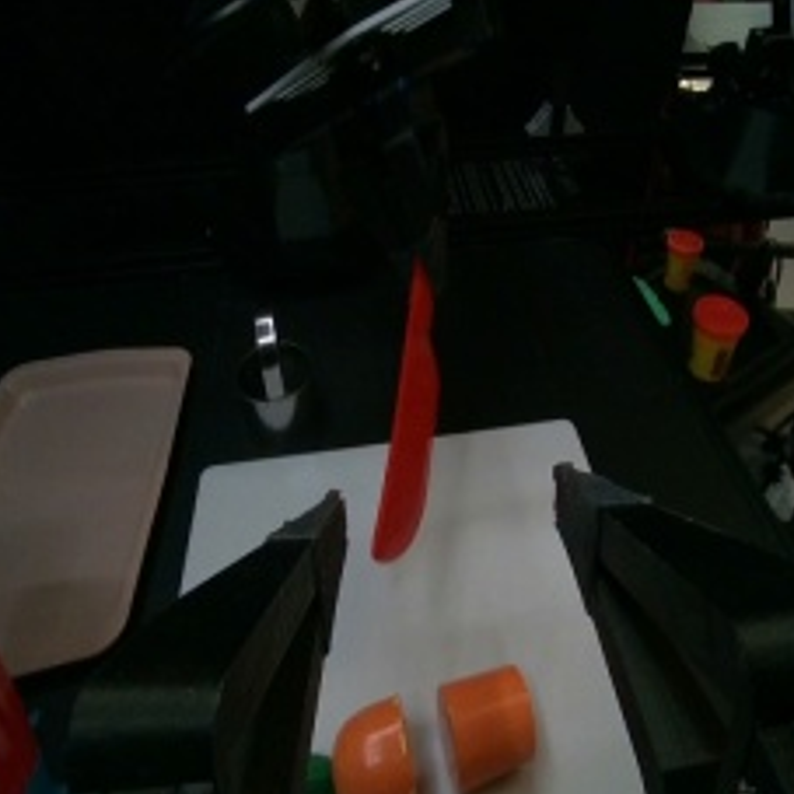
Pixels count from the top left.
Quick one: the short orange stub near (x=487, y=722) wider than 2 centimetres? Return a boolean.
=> true
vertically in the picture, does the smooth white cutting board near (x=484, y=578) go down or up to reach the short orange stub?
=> down
